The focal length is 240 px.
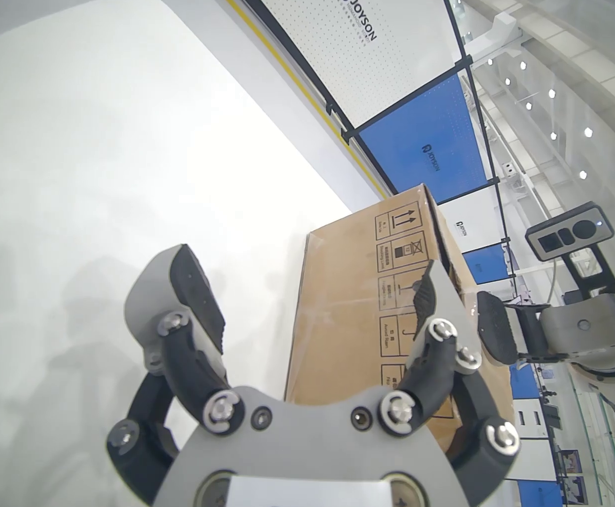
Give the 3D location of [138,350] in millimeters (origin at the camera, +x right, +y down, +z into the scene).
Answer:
(-114, 66, 157)

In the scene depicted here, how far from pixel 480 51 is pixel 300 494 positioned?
6671mm

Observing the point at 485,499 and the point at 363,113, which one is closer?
the point at 485,499

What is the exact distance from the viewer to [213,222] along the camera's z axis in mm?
231

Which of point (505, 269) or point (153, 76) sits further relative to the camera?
point (505, 269)

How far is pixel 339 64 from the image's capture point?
1861 millimetres

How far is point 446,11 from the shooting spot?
4.938 feet

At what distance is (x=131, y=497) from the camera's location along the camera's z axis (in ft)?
0.422

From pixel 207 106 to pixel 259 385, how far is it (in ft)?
0.985

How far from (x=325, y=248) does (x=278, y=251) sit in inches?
2.36

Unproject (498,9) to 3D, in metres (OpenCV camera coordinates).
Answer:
(3.922, -5.031, 4.162)

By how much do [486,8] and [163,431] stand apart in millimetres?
7528

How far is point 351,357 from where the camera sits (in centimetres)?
20.8

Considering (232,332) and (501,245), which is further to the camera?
(501,245)

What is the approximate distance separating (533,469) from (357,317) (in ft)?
10.682

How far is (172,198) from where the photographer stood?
8.05 inches

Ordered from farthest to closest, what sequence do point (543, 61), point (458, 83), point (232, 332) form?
point (543, 61) > point (458, 83) > point (232, 332)

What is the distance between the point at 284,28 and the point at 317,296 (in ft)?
7.371

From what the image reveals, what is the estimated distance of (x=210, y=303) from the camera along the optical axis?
10.9 cm

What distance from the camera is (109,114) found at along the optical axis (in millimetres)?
182

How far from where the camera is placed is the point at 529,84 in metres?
4.545

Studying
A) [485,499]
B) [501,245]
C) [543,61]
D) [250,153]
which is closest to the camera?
[485,499]

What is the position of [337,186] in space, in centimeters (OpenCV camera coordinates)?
(24.8, -55.5, 195.5)
